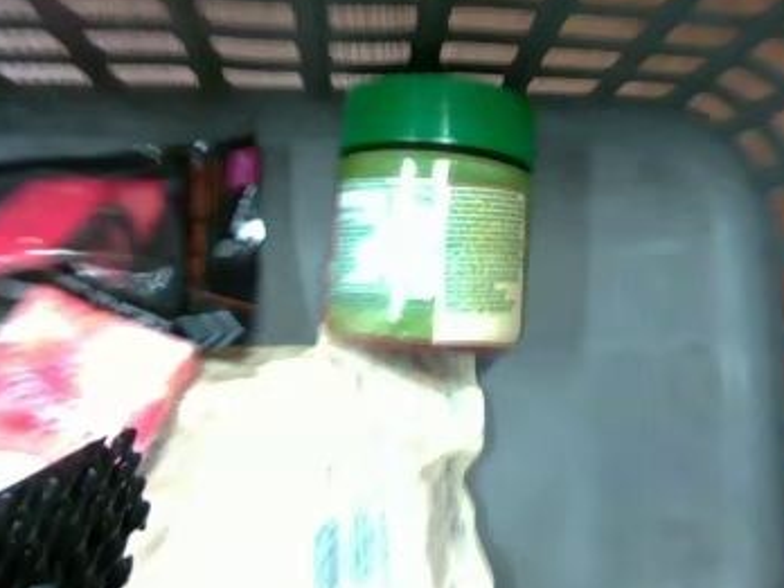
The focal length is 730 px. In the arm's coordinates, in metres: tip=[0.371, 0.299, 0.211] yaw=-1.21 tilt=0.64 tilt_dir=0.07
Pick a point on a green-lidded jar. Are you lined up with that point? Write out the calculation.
Green-lidded jar: at (431, 230)
Spot straight below the gripper: (392, 399)
Gap right in the image ≈ 0.006 m
Gap up in the image ≈ 0.051 m
Image right, in the arm's axes = (cos(yaw), sin(yaw)) = (cos(-1.21), sin(-1.21)) = (0.353, -0.936)
Image up, in the arm's axes = (-sin(yaw), cos(yaw)) = (0.936, 0.353)
Move = gap right × image right + gap up × image up = 0.006 × (0.353, -0.936) + 0.051 × (0.936, 0.353) = (0.050, 0.012) m
New position = tip + move = (0.371, 0.299) + (0.050, 0.012) = (0.421, 0.311) m
Distance to move = √(0.050² + 0.012²) = 0.051 m
Lined up (within 0.02 m)? 0.051 ≥ 0.02, so no
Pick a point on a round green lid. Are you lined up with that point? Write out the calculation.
Round green lid: at (444, 111)
Spot straight below the gripper: (392, 399)
Gap right in the image ≈ 0.009 m
Gap up in the image ≈ 0.085 m
Image right, in the arm's axes = (cos(yaw), sin(yaw)) = (cos(-1.21), sin(-1.21)) = (0.353, -0.936)
Image up, in the arm's axes = (-sin(yaw), cos(yaw)) = (0.936, 0.353)
Move = gap right × image right + gap up × image up = 0.009 × (0.353, -0.936) + 0.085 × (0.936, 0.353) = (0.083, 0.022) m
New position = tip + move = (0.371, 0.299) + (0.083, 0.022) = (0.454, 0.321) m
Distance to move = √(0.083² + 0.022²) = 0.086 m
Lined up (within 0.02 m)? 0.086 ≥ 0.02, so no
